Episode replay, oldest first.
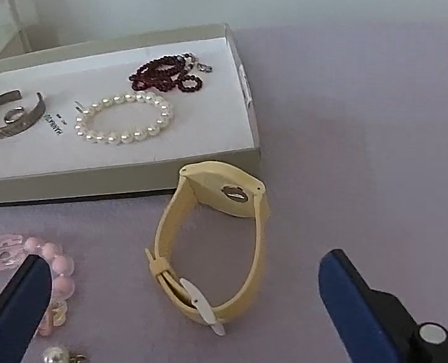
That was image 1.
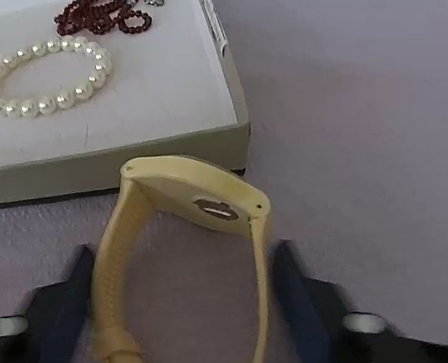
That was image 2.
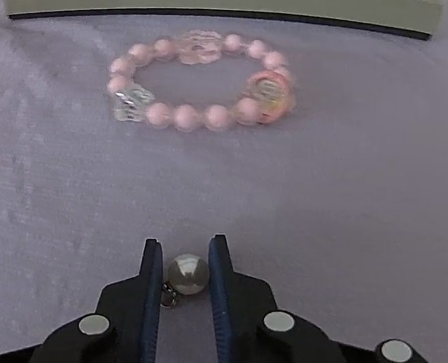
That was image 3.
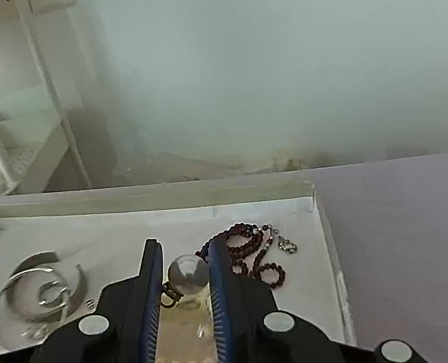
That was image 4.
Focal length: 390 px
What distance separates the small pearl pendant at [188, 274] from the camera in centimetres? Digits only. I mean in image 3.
12
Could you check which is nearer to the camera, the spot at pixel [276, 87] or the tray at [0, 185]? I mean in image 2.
tray at [0, 185]
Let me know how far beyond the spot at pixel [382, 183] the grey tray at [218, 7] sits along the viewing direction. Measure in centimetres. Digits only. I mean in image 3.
6
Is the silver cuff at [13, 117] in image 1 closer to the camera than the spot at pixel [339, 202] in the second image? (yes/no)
no
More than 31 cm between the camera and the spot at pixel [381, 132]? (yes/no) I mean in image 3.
no
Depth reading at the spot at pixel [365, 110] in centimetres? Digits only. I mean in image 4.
68
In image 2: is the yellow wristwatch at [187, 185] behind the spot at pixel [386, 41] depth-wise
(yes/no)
no
